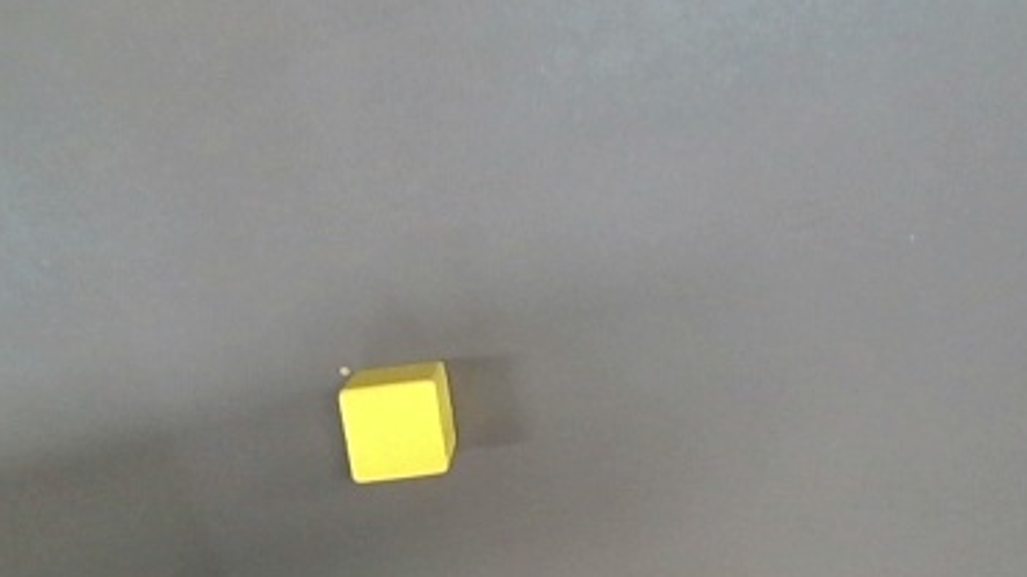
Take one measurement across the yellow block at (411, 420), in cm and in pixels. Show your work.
Actual size ≈ 5.3 cm
Opposite edges: (346, 430), (450, 415)
Apparent size = sqrt((450 - 346)^2 + (430 - 415)^2) = 105 px
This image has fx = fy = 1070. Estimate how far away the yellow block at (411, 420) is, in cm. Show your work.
Depth = focal length * actual size / apparent size = 1070 * 5.3 / 105 = 54.0 cm
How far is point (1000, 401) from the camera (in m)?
0.571
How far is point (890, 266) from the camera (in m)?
0.559
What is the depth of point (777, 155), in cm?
55.0
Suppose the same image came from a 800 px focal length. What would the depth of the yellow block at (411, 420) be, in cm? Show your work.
Depth = focal length * actual size / apparent size = 800 * 5.3 / 105 = 40.4 cm
